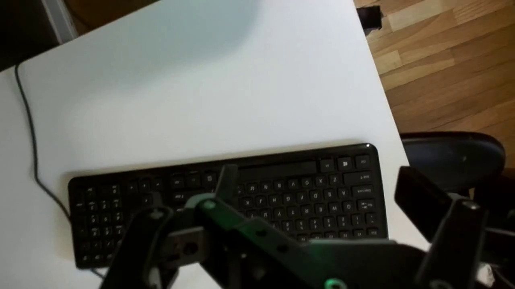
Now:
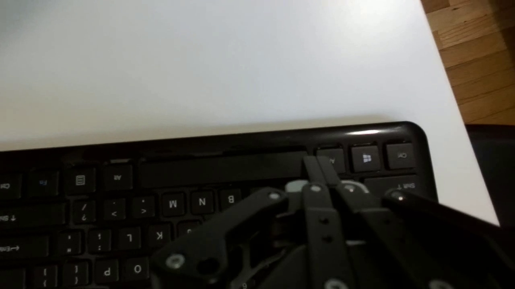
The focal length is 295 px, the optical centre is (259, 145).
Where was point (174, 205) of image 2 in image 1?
[252, 189]
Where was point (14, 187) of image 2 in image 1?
[181, 182]
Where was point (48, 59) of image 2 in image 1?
[184, 118]
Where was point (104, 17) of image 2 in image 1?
[209, 94]
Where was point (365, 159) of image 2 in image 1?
[344, 164]
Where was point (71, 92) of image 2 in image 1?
[196, 134]
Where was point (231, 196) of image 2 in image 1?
[279, 184]
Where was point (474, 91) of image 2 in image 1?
[486, 64]
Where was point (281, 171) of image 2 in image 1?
[304, 171]
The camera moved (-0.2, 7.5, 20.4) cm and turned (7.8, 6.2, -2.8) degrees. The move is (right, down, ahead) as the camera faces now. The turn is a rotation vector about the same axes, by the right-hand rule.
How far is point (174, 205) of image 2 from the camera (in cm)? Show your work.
In image 1: (252, 189)
Lens distortion: small
With the camera's turn undone = (252, 189) rotated by (-7.8, -6.2, 2.8) degrees = (216, 231)
Disparity in x = 216 − 174 = 42 px
Pixels from centre = 216 − 259 = -43 px
Depth = (focal length × move right − pixels from centre × move ahead) / disparity = (295 × (-0.2) − (-43) × 20.4) / 42 = (-59 − (-877.2)) / 42 = 818.2 / 42 = 19.5 cm
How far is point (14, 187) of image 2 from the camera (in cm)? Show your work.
In image 1: (181, 182)
Lens distortion: small
With the camera's turn undone = (181, 182) rotated by (-7.8, -6.2, 2.8) degrees = (140, 221)
Disparity in x = 140 − 14 = 126 px
Pixels from centre = 140 − 259 = -119 px
Depth = (focal length × move right − pixels from centre × move ahead) / disparity = (295 × (-0.2) − (-119) × 20.4) / 126 = (-59 − (-2427.6)) / 126 = 2368.6 / 126 = 18.8 cm
